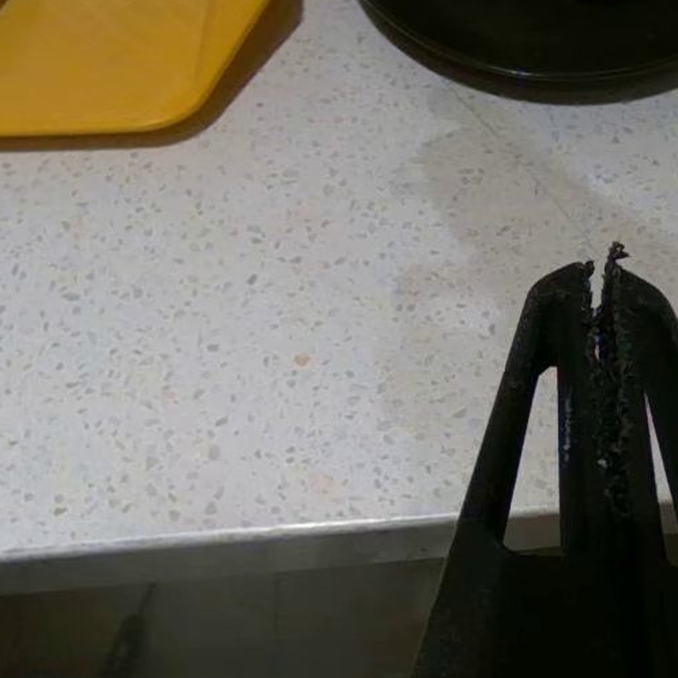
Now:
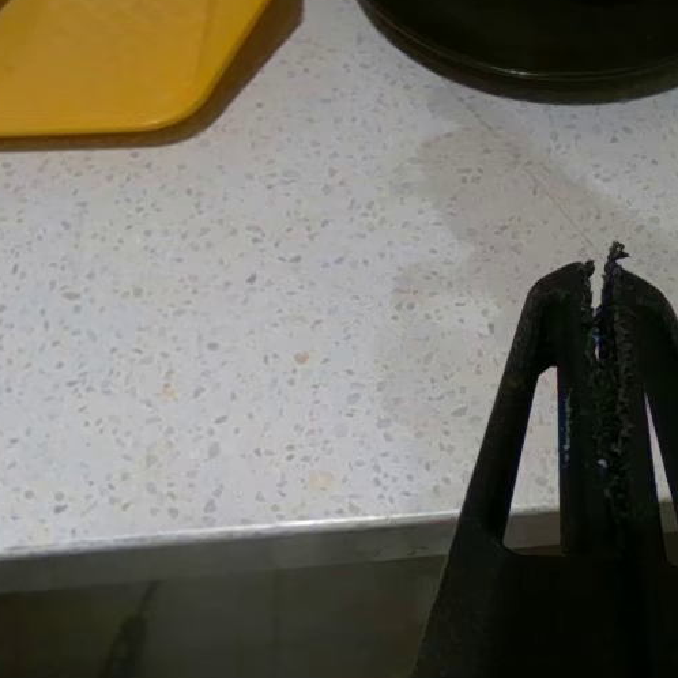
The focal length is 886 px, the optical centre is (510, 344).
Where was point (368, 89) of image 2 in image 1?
[368, 89]
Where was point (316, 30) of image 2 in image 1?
[316, 30]
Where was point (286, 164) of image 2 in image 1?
[286, 164]
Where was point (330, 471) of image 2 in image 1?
[330, 473]
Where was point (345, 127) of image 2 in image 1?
[345, 127]
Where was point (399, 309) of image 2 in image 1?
[400, 310]
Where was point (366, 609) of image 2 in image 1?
[367, 611]
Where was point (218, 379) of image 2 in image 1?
[218, 380]
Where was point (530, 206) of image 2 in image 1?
[531, 206]
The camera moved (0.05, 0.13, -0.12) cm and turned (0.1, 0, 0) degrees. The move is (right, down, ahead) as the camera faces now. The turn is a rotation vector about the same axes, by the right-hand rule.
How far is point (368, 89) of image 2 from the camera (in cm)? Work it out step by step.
In image 1: (368, 89)
Lens distortion: small
Corrected for the turn = (368, 89) rotated by (-0.1, 0, 0) degrees = (368, 91)
Disparity in y = 91 - 89 = 2 px, too small to triangulate
Estimated depth: about 37.8 cm
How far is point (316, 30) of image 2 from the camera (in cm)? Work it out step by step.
In image 1: (316, 30)
Lens distortion: small
Corrected for the turn = (316, 30) rotated by (-0.1, 0, 0) degrees = (316, 32)
Disparity in y = 32 - 30 = 2 px, too small to triangulate
Estimated depth: about 39.5 cm
